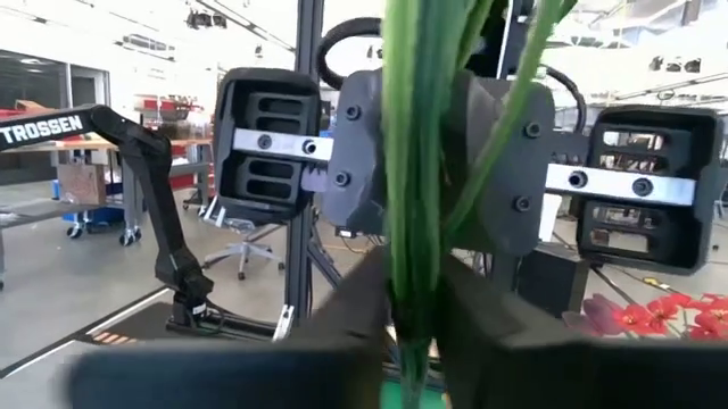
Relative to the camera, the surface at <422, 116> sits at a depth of 0.08 metres.
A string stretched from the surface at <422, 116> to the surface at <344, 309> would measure 0.04 metres.
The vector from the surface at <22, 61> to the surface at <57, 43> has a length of 0.40 metres.
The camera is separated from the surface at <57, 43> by 4.21 metres.
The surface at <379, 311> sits 0.07 metres from the camera.
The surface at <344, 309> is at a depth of 0.07 metres.
